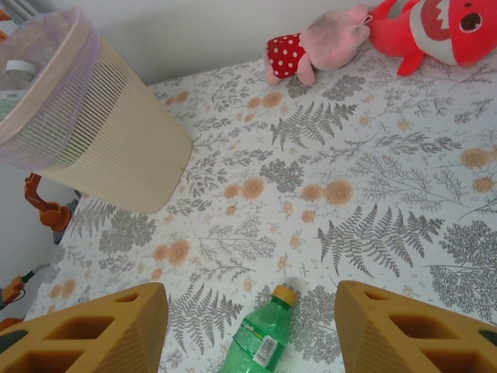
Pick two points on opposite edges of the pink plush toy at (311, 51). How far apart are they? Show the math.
Actual span ≈ 19.2 cm
Edge pixels: (266, 74), (365, 25)
Span in the image = √((365 - 266)² + (74 - 25)²) = 110 px
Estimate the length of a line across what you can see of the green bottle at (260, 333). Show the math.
Actual span ≈ 5.8 cm
Edge pixels: (241, 325), (286, 345)
Span in the image = √((286 - 241)² + (345 - 325)²) = 49 px
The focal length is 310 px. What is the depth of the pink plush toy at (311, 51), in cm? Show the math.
Depth = focal length · actual span / span in the image = 310 · 19.2 / 110 = 54.1 cm
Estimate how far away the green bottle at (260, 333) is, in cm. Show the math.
Depth = focal length · actual span / span in the image = 310 · 5.8 / 49 = 36.7 cm
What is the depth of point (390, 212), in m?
0.41
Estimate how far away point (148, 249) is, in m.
0.58
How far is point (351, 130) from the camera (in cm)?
49.3
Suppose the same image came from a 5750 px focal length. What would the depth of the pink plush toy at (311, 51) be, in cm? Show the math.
Depth = focal length · actual span / span in the image = 5750 · 19.2 / 110 = 1003.6 cm
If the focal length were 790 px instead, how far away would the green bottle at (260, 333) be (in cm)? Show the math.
Depth = focal length · actual span / span in the image = 790 · 5.8 / 49 = 93.5 cm
